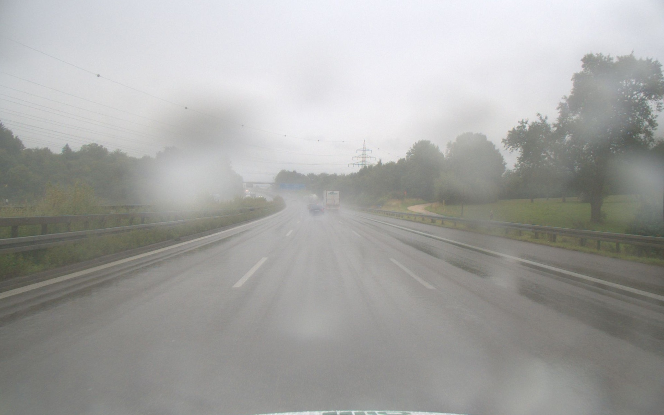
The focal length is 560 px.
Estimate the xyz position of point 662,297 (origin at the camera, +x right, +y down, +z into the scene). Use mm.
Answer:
(5802, 1589, 9973)

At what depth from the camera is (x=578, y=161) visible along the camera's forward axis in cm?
6076

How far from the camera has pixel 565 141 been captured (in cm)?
6133

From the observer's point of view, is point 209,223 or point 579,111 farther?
point 579,111

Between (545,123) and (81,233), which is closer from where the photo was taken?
(81,233)

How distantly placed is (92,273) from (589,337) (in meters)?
10.3

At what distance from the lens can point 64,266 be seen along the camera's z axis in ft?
43.5

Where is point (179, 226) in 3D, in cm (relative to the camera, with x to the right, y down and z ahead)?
(-702, 95, 2479)

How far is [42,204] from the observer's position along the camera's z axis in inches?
651

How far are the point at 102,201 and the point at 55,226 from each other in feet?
14.7

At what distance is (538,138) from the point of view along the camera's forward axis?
6021 centimetres

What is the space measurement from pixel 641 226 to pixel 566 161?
4242cm

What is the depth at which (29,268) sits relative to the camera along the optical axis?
11.9m

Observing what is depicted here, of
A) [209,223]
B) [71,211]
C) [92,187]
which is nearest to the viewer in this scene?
[71,211]

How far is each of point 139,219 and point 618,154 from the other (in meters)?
48.1

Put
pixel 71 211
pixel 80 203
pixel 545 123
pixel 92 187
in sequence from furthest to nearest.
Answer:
1. pixel 545 123
2. pixel 92 187
3. pixel 80 203
4. pixel 71 211

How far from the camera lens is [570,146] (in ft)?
202

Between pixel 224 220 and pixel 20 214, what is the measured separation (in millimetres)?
22122

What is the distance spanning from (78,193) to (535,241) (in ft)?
62.1

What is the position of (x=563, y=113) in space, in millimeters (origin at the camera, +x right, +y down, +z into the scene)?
(22854, -8693, 56481)

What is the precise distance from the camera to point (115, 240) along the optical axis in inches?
661

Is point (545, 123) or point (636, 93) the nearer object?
point (636, 93)

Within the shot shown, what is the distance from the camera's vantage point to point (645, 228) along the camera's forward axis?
836 inches
